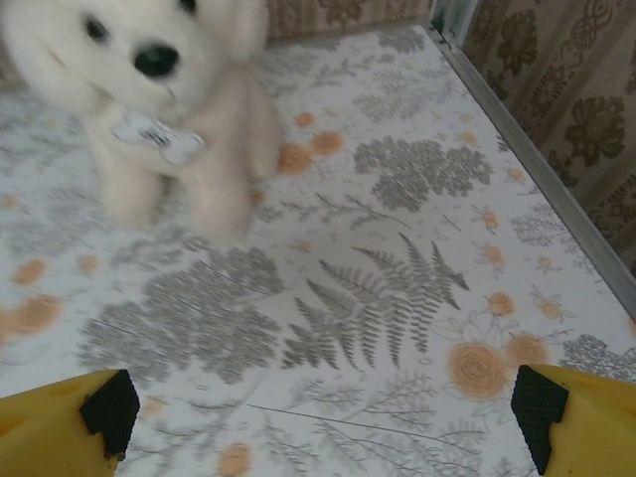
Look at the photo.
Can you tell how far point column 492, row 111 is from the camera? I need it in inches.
~16.4 in.

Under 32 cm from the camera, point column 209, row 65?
Yes.

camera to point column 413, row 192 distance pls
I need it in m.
~0.354 m.

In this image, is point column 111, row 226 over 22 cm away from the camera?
Yes.

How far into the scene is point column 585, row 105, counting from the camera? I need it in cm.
~37.1 cm.

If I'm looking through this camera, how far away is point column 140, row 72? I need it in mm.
~189 mm.

